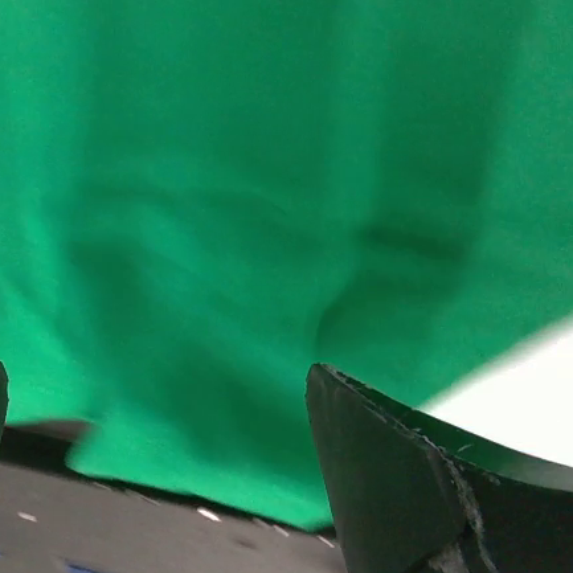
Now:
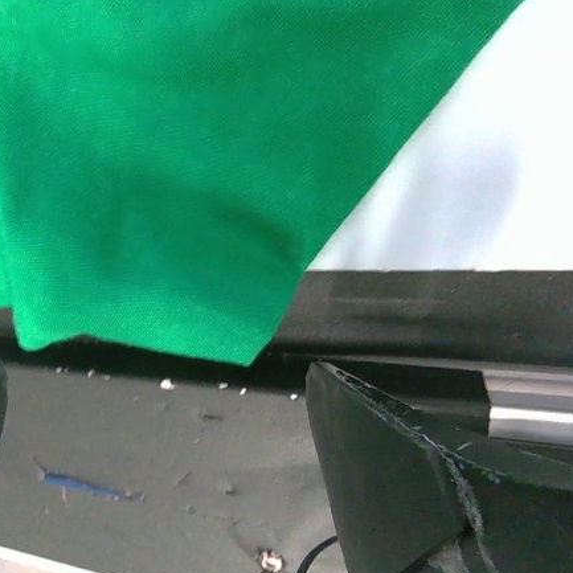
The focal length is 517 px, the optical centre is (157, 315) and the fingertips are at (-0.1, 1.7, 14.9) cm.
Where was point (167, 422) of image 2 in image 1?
[199, 542]
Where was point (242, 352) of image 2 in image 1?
[297, 515]
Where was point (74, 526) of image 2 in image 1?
out of view
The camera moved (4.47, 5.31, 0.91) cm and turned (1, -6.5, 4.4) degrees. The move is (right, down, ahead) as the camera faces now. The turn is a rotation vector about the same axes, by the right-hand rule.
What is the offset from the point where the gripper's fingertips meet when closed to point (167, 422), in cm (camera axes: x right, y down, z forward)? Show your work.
In image 1: (199, 542)
Lens distortion: small
With the camera's turn undone = (199, 542) rotated by (-1, 6.5, -4.4) degrees = (278, 551)
Shift in y = 551 − 422 = 129 px
Pixels from centre = 551 − 315 = 236 px
Depth = (focal length × move down − pixels from centre × move ahead) ÷ shift = (517 × 5.31 − 236 × 0.91) ÷ 129 = (2745.27 − 214.76) ÷ 129 = 2530.51 ÷ 129 = 19.6 cm
Right of the camera = (x − centre x) × depth ÷ focal length = (167 − 157) × 19.6 ÷ 517 = 0.4 cm
Down from the camera = (y − centre y) × depth ÷ focal length = (422 − 315) × 19.6 ÷ 517 = 4.1 cm
Offset = (right, down, depth) − fingertips = (0.4, 4.1, 19.6) − (-0.1, 1.7, 14.9) = (0.5, 2.4, 4.7) cm
Between the fingers? no
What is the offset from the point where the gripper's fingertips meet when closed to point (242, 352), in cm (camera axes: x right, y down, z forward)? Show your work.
In image 1: (297, 515)
Lens distortion: small
With the camera's turn undone = (297, 515) rotated by (-1, 6.5, -4.4) degrees = (380, 520)
Shift in y = 520 − 352 = 168 px
Pixels from centre = 520 − 315 = 205 px
Depth = (focal length × move down − pixels from centre × move ahead) ÷ shift = (517 × 5.31 − 205 × 0.91) ÷ 168 = (2745.27 − 186.55) ÷ 168 = 2558.72 ÷ 168 = 15.2 cm
Right of the camera = (x − centre x) × depth ÷ focal length = (242 − 157) × 15.2 ÷ 517 = 2.5 cm
Down from the camera = (y − centre y) × depth ÷ focal length = (352 − 315) × 15.2 ÷ 517 = 1.1 cm
Offset = (right, down, depth) − fingertips = (2.5, 1.1, 15.2) − (-0.1, 1.7, 14.9) = (2.6, -0.6, 0.3) cm
Between the fingers? maybe
